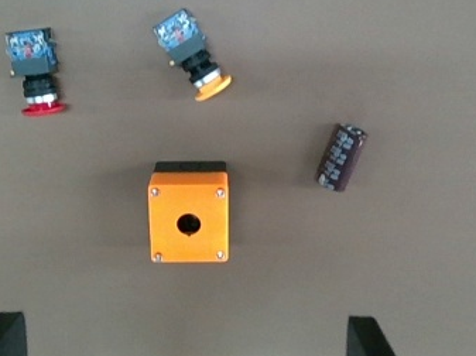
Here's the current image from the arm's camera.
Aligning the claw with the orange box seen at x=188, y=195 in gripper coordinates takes 0.022 metres to the left and 0.037 metres down.
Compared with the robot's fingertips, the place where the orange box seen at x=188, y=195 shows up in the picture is higher.
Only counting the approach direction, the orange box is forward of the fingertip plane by 0.328 metres.
